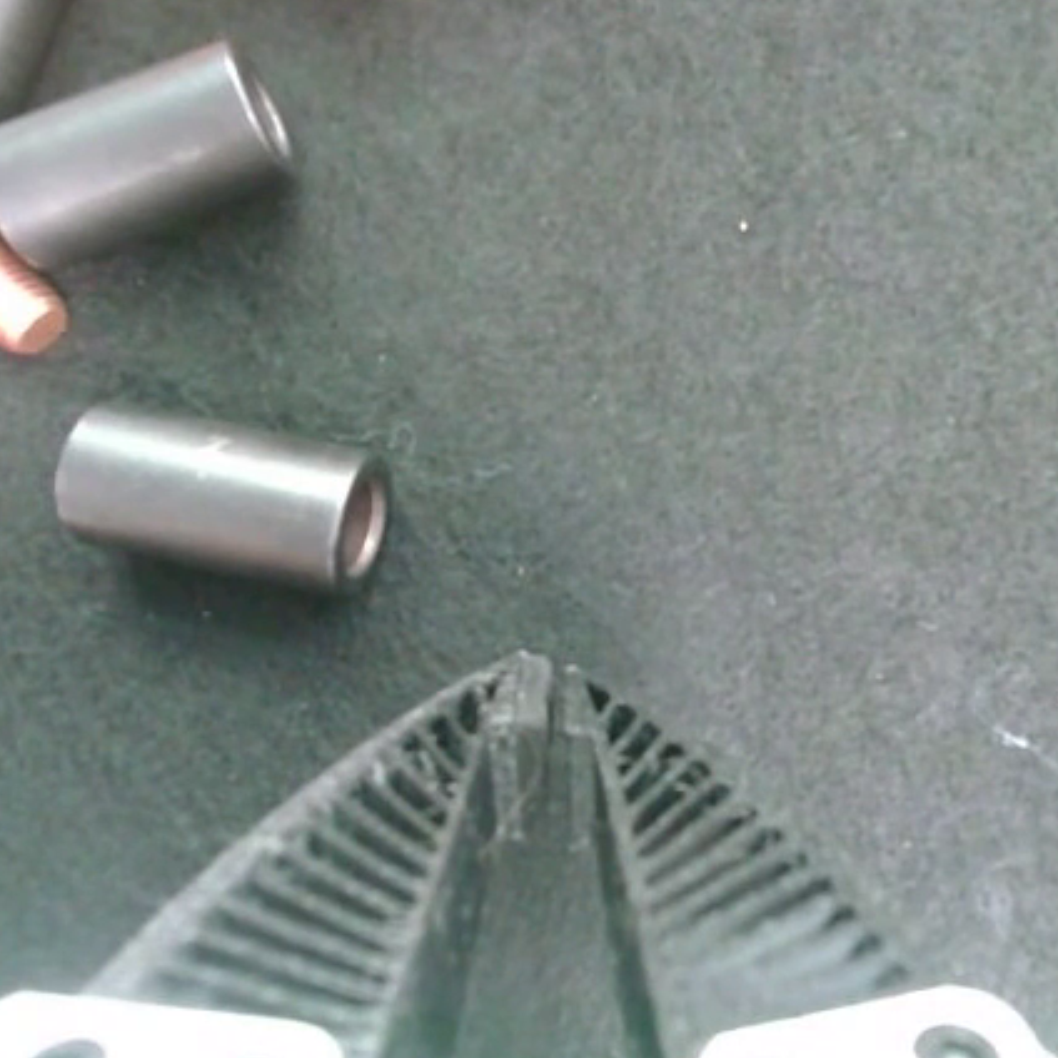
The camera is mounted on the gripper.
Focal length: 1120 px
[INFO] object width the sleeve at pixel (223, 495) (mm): 18
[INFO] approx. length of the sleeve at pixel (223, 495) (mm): 39
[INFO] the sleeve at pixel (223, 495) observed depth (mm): 134
